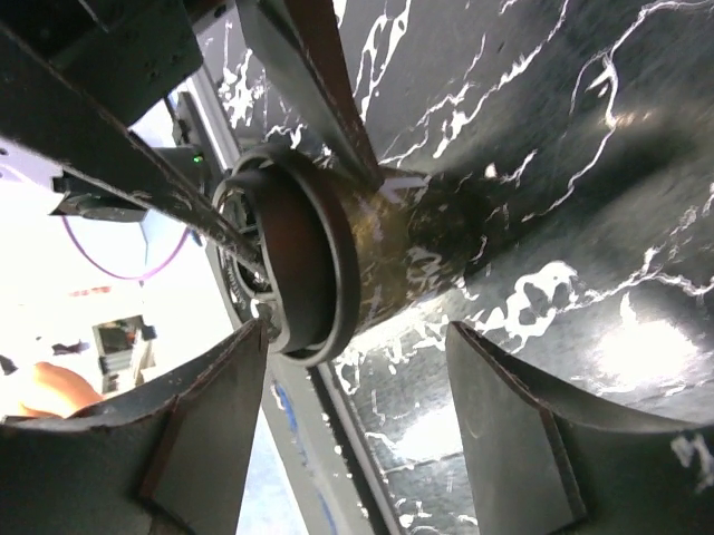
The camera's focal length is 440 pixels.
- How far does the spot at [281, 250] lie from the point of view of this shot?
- 14.4 centimetres
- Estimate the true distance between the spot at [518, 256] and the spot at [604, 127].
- 6.3 centimetres
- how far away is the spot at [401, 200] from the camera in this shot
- 17.8 centimetres
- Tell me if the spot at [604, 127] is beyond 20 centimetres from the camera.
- nope
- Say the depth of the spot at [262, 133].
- 37.2 centimetres
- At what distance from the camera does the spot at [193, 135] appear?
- 47.7 centimetres
